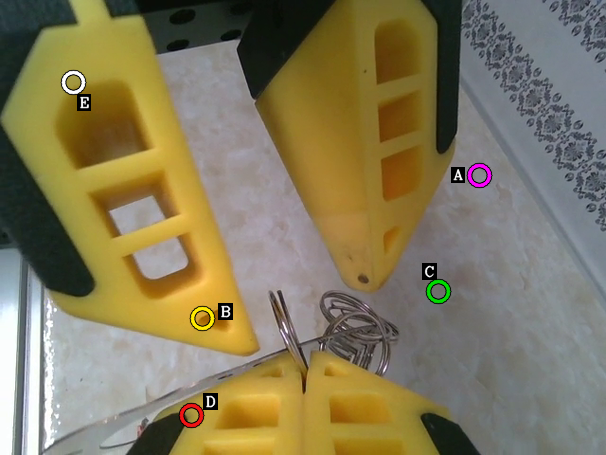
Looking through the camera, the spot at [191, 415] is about 63 mm away.
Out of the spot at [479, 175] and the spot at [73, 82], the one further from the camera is the spot at [479, 175].
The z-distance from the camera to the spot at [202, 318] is 70 mm.
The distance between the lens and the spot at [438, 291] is 485 mm.
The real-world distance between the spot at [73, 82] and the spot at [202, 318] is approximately 43 mm.
